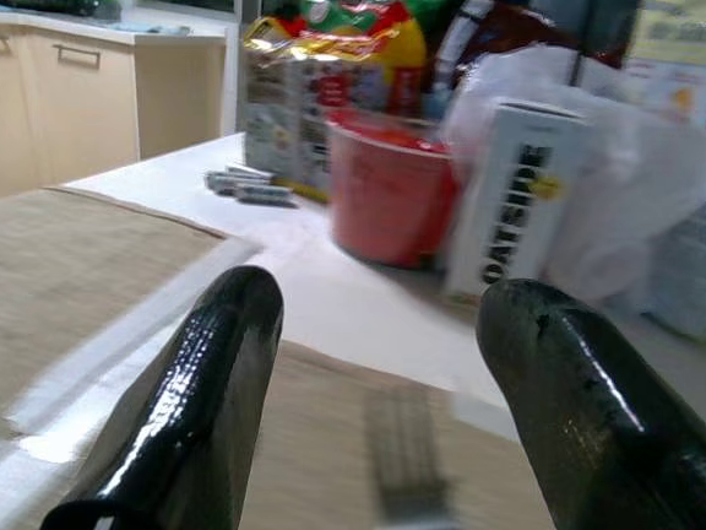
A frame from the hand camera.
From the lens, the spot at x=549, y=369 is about 8 cm away.
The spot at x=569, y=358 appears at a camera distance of 7 cm.
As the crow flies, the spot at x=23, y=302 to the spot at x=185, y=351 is 22 cm.
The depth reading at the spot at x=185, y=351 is 7 cm.
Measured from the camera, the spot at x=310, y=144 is 42 cm away.
